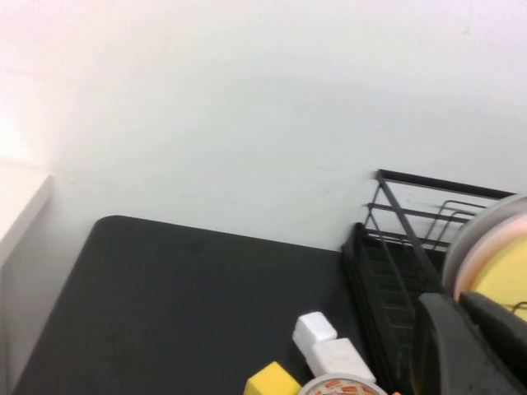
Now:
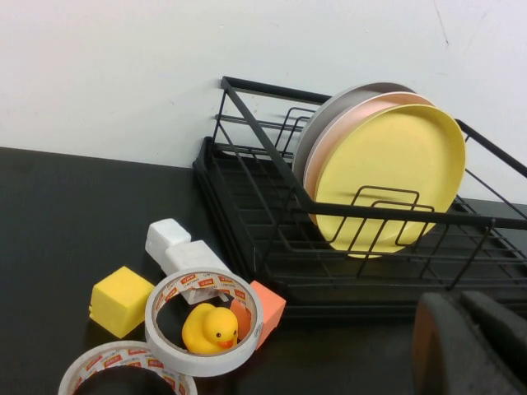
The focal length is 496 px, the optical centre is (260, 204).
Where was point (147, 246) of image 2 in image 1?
[295, 336]
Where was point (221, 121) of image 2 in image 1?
[373, 210]
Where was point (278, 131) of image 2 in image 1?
[432, 220]
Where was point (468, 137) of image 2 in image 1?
out of view
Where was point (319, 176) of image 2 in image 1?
[473, 284]
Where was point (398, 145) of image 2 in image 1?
out of view
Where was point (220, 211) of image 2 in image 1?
[366, 305]
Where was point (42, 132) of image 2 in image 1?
[213, 213]
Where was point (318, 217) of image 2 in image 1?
hidden
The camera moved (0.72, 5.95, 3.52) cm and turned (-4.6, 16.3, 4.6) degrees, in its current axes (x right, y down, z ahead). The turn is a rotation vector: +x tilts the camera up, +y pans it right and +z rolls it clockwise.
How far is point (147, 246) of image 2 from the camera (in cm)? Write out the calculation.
Same point in image 1: (295, 336)
Lens distortion: small
With the camera's turn undone = (295, 336) rotated by (4.6, -16.3, -4.6) degrees = (162, 298)
Shift in y = 298 − 246 = 52 px
Pixels from centre = 298 − 204 = 94 px
Depth = (focal length × move down − pixels from centre × move ahead) / shift = (496 × 5.95 − 94 × 3.52) / 52 = (2951.2 − 330.88) / 52 = 2620.32 / 52 = 50.4 cm
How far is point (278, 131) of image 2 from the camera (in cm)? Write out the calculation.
Same point in image 1: (432, 220)
Lens distortion: small
With the camera's turn undone = (432, 220) rotated by (4.6, -16.3, -4.6) degrees = (284, 173)
Shift in y = 173 − 131 = 42 px
Pixels from centre = 173 − 204 = -31 px
Depth = (focal length × move down − pixels from centre × move ahead) / shift = (496 × 5.95 − (-31) × 3.52) / 42 = (2951.2 − (-109.12)) / 42 = 3060.32 / 42 = 72.9 cm
